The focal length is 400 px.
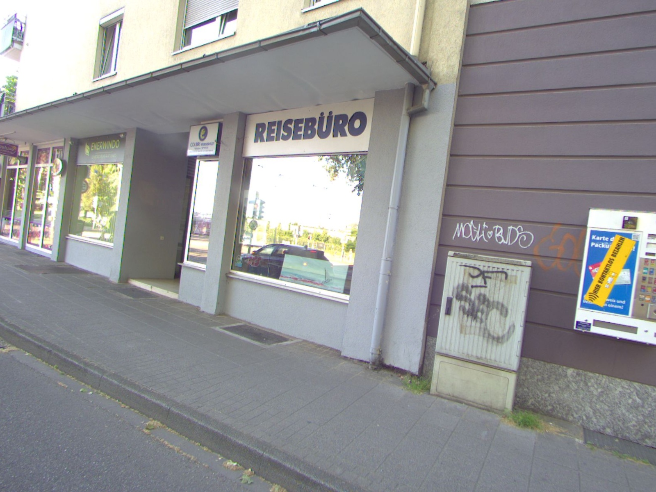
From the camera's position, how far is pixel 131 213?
8761mm

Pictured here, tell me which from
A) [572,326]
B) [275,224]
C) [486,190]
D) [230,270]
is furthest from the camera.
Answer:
[275,224]

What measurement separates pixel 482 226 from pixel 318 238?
6347 millimetres

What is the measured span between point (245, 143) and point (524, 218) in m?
4.42

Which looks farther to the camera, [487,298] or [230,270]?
[230,270]

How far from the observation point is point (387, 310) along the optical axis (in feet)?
14.9

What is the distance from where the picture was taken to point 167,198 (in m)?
9.35

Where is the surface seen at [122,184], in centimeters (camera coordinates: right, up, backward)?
(-433, 124, -882)

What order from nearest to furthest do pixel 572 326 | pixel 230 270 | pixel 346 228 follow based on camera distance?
pixel 572 326
pixel 230 270
pixel 346 228

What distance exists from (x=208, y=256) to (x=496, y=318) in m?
4.74

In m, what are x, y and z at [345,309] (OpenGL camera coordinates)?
(0.23, -0.78, -5.13)

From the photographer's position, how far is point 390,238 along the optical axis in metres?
4.45

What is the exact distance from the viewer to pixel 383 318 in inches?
176

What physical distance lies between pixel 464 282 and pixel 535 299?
2.32 feet

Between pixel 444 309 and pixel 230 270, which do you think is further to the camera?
pixel 230 270

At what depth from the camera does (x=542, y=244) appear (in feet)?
12.4

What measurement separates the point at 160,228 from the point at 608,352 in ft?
28.3

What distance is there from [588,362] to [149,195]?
28.0 ft

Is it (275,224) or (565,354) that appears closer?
(565,354)

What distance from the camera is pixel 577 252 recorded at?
12.0 ft

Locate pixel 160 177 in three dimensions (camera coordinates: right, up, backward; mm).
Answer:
(-3679, 1453, -9183)

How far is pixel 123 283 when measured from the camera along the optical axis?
8738mm

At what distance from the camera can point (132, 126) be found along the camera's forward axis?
855cm
